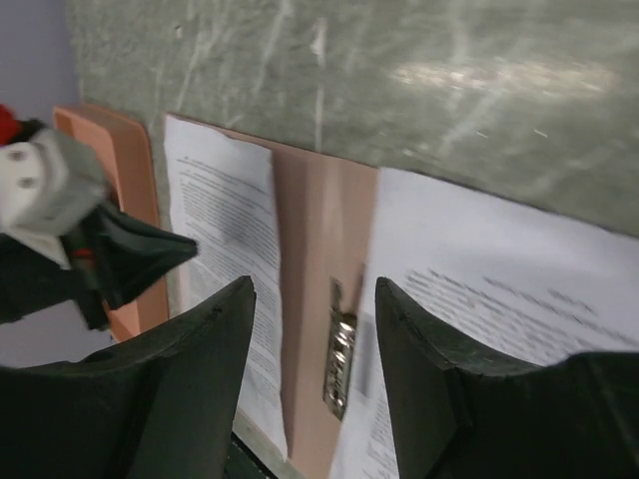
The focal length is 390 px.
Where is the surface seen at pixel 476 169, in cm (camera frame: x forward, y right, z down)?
(18.9, 7.2, -3.3)

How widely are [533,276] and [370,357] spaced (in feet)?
0.416

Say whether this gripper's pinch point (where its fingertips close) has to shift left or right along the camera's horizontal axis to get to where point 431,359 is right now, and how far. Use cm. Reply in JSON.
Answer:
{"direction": "right", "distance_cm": 2.5}

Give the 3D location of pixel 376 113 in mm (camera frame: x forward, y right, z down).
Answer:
(221, 28, -70)

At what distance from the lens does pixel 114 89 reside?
47.4cm

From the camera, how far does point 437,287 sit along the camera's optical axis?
0.218 metres

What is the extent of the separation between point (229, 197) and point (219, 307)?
251 millimetres

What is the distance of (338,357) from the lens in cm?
28.9

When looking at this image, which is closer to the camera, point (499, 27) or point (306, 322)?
point (499, 27)

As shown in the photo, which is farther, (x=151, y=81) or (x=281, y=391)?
(x=151, y=81)

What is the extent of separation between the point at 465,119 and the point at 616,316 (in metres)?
0.108

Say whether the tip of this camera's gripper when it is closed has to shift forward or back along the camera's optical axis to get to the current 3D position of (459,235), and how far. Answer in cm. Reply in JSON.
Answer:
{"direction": "forward", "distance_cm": 5.2}

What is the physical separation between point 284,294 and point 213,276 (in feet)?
0.375

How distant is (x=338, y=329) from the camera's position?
0.282 m

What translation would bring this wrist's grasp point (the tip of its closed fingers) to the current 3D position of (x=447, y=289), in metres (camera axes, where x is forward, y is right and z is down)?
(0.065, 0.071, 0.010)

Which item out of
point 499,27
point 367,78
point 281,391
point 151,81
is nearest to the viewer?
point 499,27

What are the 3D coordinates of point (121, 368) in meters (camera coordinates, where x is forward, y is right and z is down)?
(0.061, -0.032, 0.021)

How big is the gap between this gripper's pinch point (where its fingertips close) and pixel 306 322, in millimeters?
169

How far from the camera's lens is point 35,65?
0.552m

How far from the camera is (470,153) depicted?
189 millimetres

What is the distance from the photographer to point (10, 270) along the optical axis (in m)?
0.236

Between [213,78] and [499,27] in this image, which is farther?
[213,78]

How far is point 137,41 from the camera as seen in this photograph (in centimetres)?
40.4

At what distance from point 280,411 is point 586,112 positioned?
1.119 ft

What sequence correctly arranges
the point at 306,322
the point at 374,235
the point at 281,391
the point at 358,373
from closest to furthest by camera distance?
the point at 374,235, the point at 358,373, the point at 306,322, the point at 281,391

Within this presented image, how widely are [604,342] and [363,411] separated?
6.75 inches

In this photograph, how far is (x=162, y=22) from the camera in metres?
0.361
